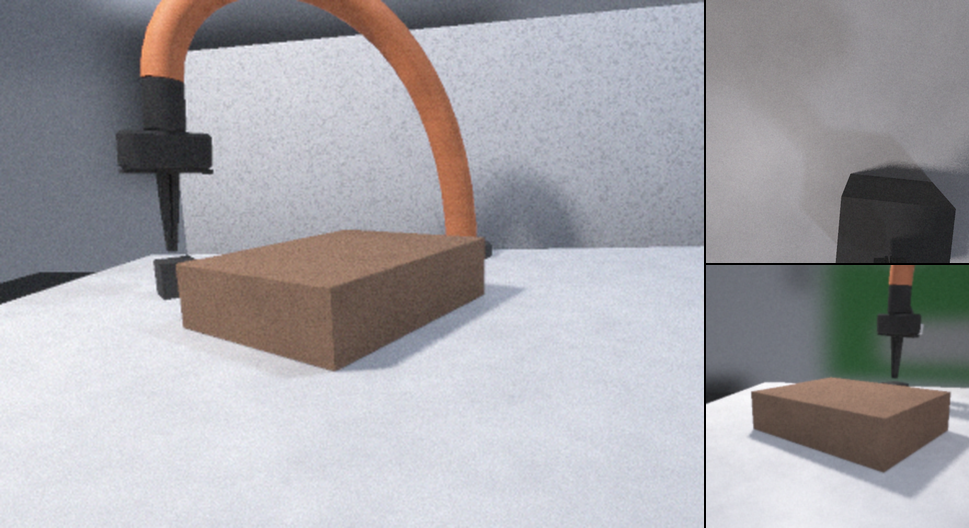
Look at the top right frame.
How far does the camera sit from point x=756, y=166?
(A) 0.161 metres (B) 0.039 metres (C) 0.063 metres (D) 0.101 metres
A
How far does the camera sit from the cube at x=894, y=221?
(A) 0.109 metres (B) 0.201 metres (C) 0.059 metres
A
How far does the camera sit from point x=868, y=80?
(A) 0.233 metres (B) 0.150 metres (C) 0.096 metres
B
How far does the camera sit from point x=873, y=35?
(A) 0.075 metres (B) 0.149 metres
B
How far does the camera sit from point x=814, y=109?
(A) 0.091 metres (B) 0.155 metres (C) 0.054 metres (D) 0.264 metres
B
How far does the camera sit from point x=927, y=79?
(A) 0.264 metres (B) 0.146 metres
B
